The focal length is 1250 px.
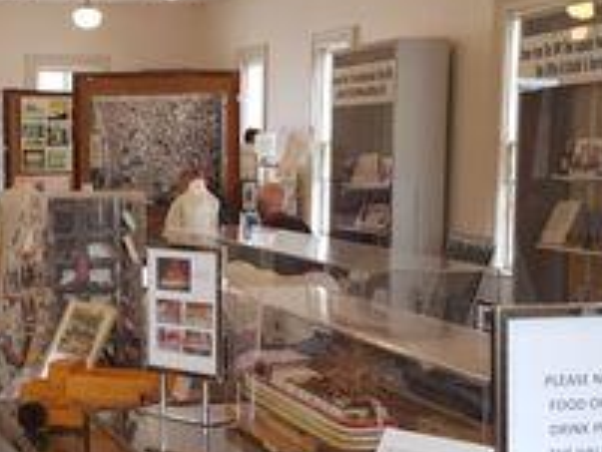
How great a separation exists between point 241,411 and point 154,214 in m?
5.06

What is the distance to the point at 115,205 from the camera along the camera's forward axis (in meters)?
5.09

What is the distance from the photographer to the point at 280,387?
2846 millimetres

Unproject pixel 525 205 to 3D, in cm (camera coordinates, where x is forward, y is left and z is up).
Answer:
(753, -129, 12)

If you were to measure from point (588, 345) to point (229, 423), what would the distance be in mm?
1413

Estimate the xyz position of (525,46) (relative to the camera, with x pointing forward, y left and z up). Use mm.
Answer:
(7248, -1237, 1000)

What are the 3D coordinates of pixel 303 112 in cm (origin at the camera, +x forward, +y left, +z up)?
(1182, -1, 106)

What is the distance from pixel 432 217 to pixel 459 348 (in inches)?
255

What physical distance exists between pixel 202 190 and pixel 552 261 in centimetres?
199

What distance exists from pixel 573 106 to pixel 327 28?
443 cm

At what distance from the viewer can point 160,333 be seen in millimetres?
3274

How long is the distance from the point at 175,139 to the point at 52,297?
11.5ft

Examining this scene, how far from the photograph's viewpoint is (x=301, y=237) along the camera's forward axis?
17.7 ft

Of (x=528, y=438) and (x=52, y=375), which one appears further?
(x=52, y=375)

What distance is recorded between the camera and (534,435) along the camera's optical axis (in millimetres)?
1805

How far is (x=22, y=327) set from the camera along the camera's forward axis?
17.1ft

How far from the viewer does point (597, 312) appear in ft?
6.03

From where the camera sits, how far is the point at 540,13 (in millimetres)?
7071

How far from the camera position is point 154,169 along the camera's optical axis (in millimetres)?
8336
